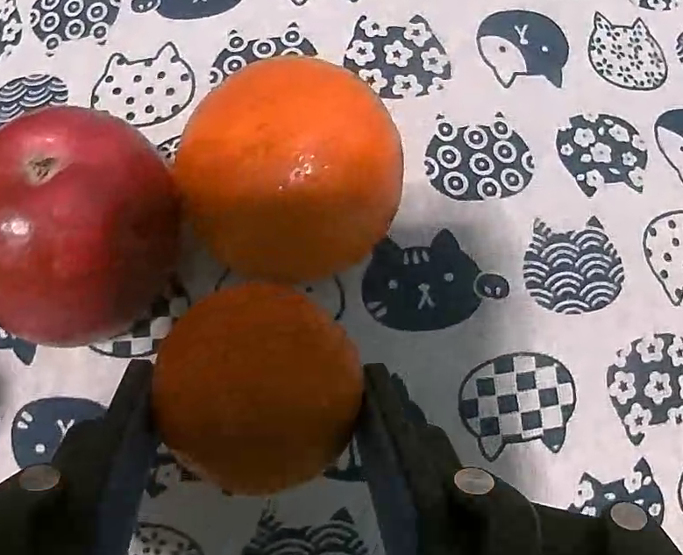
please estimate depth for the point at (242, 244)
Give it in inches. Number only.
5.4
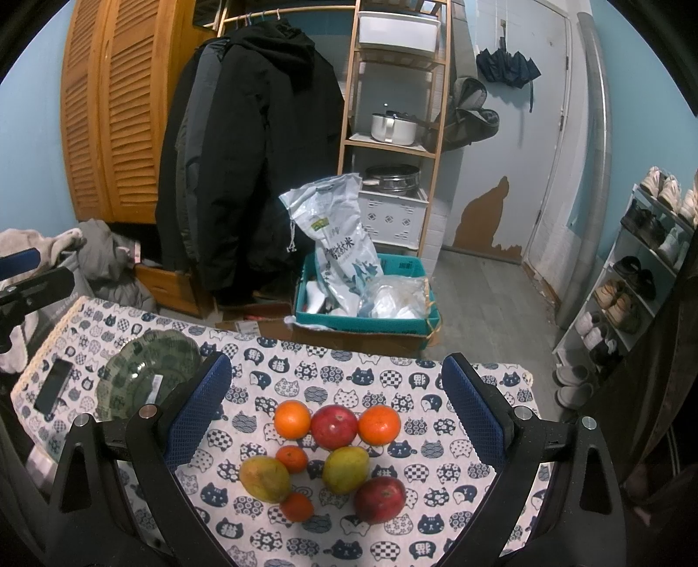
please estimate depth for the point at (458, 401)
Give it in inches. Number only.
3.6
